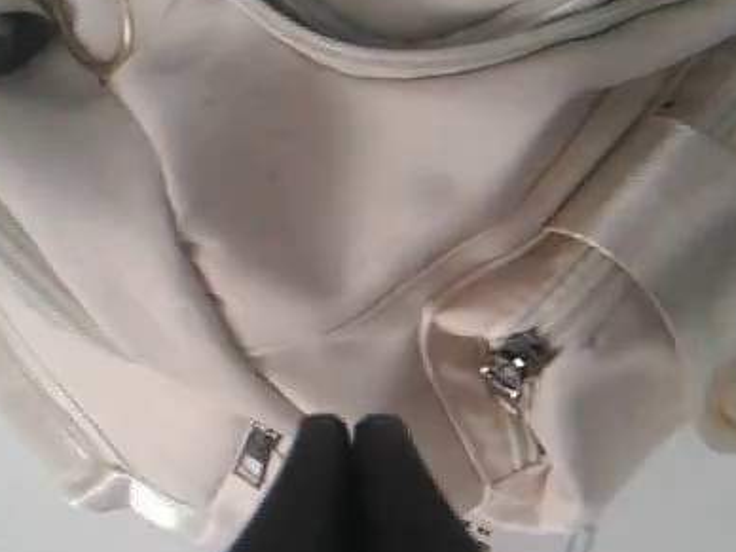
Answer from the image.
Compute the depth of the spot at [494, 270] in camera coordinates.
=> 187 millimetres
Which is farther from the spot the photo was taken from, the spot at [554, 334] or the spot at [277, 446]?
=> the spot at [277, 446]
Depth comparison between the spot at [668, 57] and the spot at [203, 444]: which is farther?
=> the spot at [203, 444]
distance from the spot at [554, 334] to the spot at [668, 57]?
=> 58 millimetres
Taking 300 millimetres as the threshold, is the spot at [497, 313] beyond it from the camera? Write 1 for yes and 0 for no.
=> 0
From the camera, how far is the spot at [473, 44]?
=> 176 millimetres
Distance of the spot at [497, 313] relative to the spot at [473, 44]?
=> 52 millimetres
